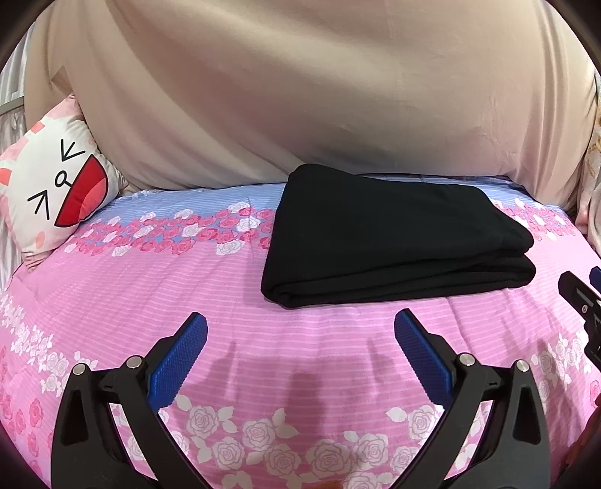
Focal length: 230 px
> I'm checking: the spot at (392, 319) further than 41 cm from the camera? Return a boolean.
false
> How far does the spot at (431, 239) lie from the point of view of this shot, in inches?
In this image, the depth of the spot at (431, 239) is roughly 7.4 in.
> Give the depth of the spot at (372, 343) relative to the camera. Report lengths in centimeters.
The spot at (372, 343) is at a depth of 16.5 cm.
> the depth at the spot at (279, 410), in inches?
The spot at (279, 410) lies at roughly 4.9 in from the camera.
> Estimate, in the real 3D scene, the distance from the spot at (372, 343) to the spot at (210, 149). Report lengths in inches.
The distance of the spot at (372, 343) from the spot at (210, 149) is about 16.1 in.
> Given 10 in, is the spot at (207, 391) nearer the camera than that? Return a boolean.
true
